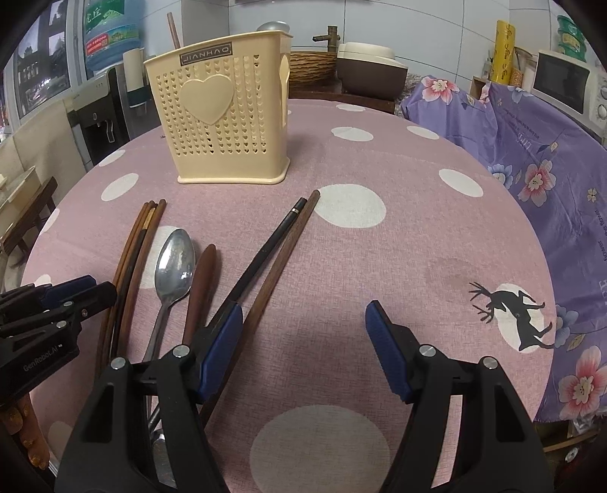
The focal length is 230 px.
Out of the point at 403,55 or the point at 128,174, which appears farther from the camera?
the point at 403,55

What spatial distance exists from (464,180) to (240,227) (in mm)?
303

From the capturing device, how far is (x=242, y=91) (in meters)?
0.166

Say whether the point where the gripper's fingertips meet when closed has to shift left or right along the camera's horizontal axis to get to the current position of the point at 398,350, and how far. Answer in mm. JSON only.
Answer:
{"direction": "right", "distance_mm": 34}

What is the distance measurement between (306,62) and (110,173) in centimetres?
68.0

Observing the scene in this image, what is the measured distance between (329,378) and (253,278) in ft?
0.273

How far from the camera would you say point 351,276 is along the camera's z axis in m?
0.160

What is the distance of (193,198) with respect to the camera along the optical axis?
22.4cm

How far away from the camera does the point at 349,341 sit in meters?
0.127

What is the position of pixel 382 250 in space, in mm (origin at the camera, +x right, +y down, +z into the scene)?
(61, 4, 177)

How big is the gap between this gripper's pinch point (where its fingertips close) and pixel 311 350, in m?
0.025

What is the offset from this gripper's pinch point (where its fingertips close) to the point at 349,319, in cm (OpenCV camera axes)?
(2.7, 1.0, 0.8)

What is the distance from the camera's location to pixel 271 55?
0.140 m

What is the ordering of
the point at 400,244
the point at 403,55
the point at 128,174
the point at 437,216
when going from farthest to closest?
the point at 403,55 → the point at 128,174 → the point at 437,216 → the point at 400,244

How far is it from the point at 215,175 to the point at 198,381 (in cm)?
22.4

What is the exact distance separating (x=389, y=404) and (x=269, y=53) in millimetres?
254

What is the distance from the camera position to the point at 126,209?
0.217 meters

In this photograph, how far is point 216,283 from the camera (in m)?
0.153

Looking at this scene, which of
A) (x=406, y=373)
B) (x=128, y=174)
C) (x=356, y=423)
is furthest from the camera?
(x=128, y=174)

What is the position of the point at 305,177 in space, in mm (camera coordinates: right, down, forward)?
(1, -74, 248)

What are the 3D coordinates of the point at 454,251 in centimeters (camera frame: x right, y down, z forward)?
(13.2, 0.6, 17.5)

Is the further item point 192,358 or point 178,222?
point 178,222

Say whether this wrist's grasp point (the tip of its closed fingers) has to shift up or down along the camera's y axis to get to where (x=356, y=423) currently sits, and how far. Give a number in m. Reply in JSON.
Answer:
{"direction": "down", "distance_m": 0.057}

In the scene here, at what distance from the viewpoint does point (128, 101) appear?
1.816 feet

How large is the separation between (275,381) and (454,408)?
0.356 ft

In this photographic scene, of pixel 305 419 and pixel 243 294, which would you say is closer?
pixel 305 419

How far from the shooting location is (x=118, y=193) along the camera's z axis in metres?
0.243
